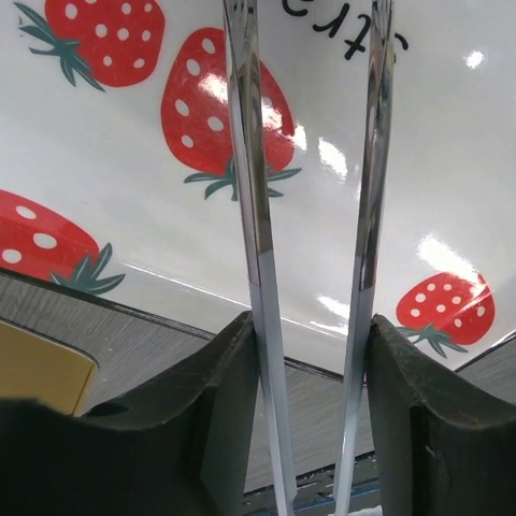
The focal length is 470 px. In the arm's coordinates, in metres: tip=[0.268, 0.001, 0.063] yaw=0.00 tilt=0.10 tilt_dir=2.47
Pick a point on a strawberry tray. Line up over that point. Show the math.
Strawberry tray: pixel (52, 171)
Spot straight below the gripper: (322, 211)
Error right in the picture ≈ -0.103 m
Error up in the picture ≈ 0.016 m
Picture right, in the arm's axes = (cos(yaw), sin(yaw)) = (cos(0.00), sin(0.00)) = (1.000, 0.000)
Picture up, in the arm's axes = (-sin(yaw), cos(yaw)) = (0.000, 1.000)
Move = error right × picture right + error up × picture up = -0.103 × (1.000, 0.000) + 0.016 × (0.000, 1.000) = (-0.103, 0.016) m
Goal = tip + move = (0.268, 0.001) + (-0.103, 0.016) = (0.165, 0.017) m
Distance to move = √((-0.103)² + 0.016²) = 0.104 m
Lined up to begin with (within 0.02 m)? 0.104 ≥ 0.02, so no
